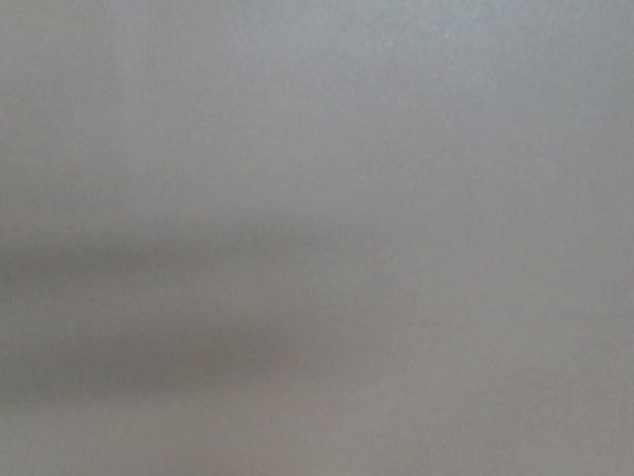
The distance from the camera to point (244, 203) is 64 cm.
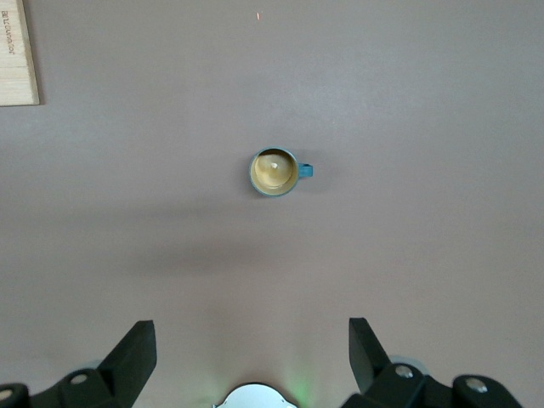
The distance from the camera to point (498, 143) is 61 cm.
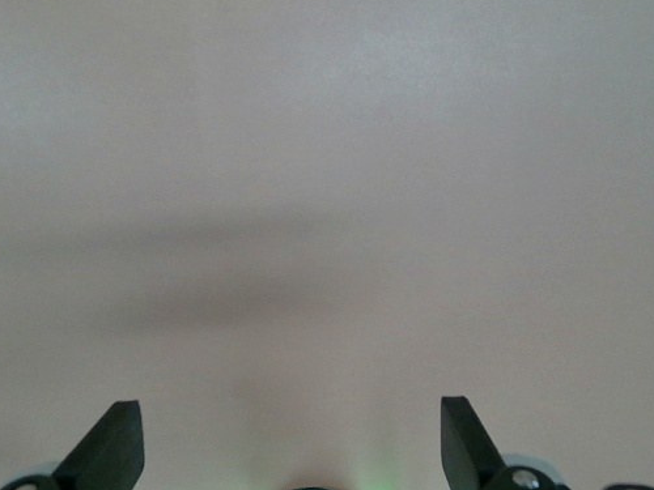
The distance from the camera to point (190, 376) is 70 cm.
